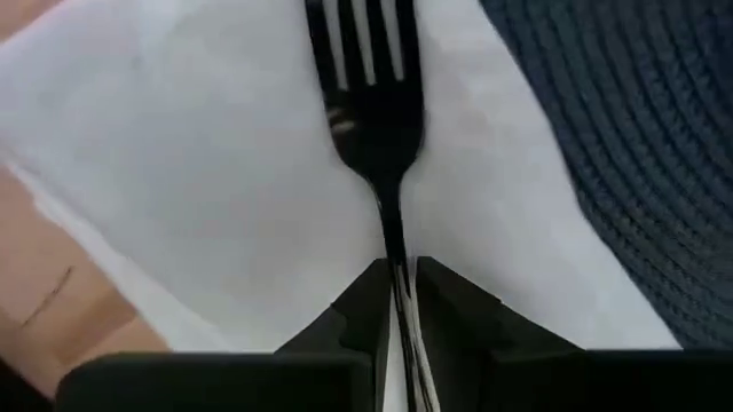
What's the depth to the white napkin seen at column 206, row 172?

~105 mm.

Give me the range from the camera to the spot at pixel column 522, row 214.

~111 mm.

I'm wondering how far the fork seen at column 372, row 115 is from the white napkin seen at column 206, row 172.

~50 mm.

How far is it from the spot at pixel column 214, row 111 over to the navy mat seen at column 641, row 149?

~121 mm.

